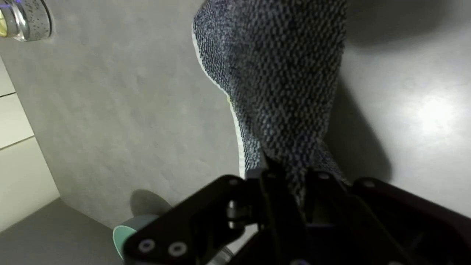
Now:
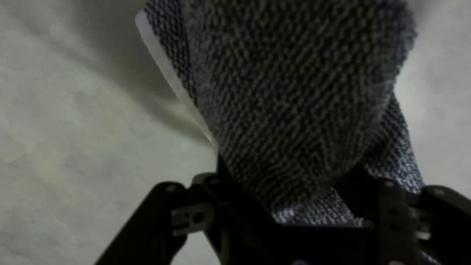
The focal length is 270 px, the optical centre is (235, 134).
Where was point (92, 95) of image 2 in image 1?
[143, 76]
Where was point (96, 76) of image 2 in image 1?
[146, 66]
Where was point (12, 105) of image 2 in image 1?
[111, 78]
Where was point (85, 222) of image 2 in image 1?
[137, 152]
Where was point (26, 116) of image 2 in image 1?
[116, 84]
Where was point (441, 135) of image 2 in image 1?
hidden
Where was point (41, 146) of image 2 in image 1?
[121, 102]
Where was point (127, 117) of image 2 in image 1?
[158, 90]
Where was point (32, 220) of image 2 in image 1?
[113, 146]
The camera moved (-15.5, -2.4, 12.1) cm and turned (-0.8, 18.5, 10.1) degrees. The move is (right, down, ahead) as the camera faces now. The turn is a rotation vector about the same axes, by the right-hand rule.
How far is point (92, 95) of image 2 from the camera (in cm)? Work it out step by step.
Same point in image 1: (143, 76)
Lens distortion: small
Without the rotation = (143, 76) rotated by (0.8, -18.5, -10.1) degrees = (17, 89)
Disparity in x = 17 - 92 = -75 px
Pixels from centre = 17 - 235 = -218 px
Depth = (focal length * move right - pixels from centre * move ahead) / disparity = (270 * (-15.5) - (-218) * 12.1) / (-75) = (-4185 - (-2637.8)) / (-75) = -1547.2 / (-75) = 20.6 cm
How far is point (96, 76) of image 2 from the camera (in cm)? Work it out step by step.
Same point in image 1: (146, 66)
Lens distortion: small
Without the rotation = (146, 66) rotated by (0.8, -18.5, -10.1) degrees = (19, 77)
Disparity in x = 19 - 96 = -77 px
Pixels from centre = 19 - 235 = -216 px
Depth = (focal length * move right - pixels from centre * move ahead) / disparity = (270 * (-15.5) - (-216) * 12.1) / (-77) = (-4185 - (-2613.6)) / (-77) = -1571.4 / (-77) = 20.4 cm
